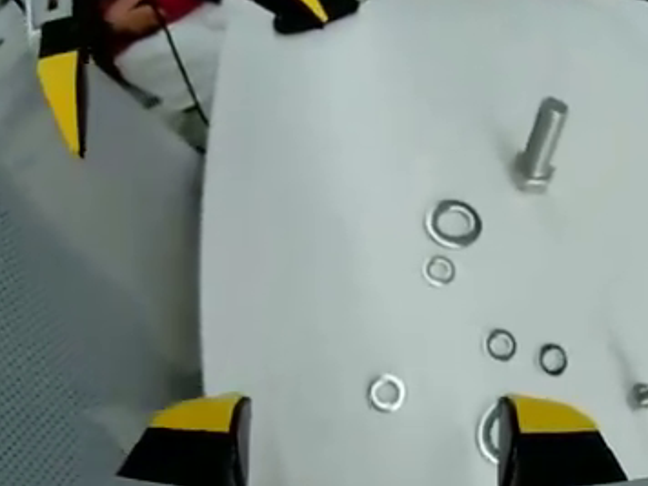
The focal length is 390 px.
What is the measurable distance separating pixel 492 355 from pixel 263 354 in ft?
0.39

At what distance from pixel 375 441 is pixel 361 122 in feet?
0.74

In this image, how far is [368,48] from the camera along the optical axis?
35.4 centimetres

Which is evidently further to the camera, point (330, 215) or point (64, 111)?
point (330, 215)

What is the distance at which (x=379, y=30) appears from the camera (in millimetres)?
376

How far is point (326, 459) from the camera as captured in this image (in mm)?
164

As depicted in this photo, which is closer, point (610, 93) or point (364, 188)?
point (364, 188)

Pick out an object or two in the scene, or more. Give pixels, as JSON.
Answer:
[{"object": "mesh chair", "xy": [15, 335]}]

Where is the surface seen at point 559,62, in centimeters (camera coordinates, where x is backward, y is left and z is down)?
(-31.6, -24.2, -18.8)

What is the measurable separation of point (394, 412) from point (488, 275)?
0.09 meters

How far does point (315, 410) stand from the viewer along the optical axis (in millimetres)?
178

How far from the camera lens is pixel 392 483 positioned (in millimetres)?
153

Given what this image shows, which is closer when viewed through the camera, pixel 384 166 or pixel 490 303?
pixel 490 303

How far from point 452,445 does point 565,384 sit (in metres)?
0.07

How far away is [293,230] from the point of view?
241 mm

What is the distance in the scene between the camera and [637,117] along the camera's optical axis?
0.26 m

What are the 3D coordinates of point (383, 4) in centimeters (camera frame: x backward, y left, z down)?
(-41.8, -7.0, -30.2)

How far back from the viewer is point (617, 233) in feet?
0.66
